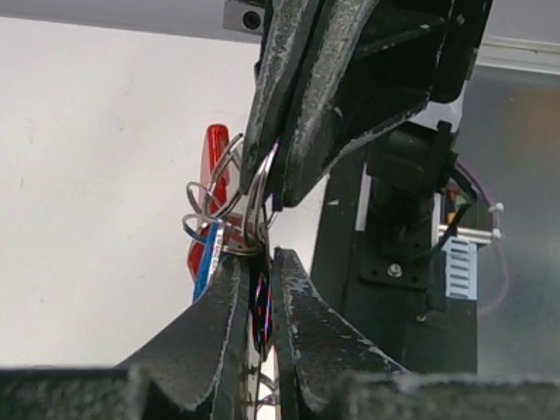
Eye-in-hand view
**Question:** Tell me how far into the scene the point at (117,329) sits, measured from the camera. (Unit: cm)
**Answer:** 59.4 centimetres

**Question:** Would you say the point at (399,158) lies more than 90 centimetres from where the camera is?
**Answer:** no

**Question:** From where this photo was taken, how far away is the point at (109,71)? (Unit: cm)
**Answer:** 80.7 centimetres

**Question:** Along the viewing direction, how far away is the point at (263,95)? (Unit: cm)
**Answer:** 12.2 centimetres

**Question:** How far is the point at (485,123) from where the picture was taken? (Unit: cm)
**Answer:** 74.6 centimetres

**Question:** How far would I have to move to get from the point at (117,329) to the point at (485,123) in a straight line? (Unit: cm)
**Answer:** 48.9 centimetres

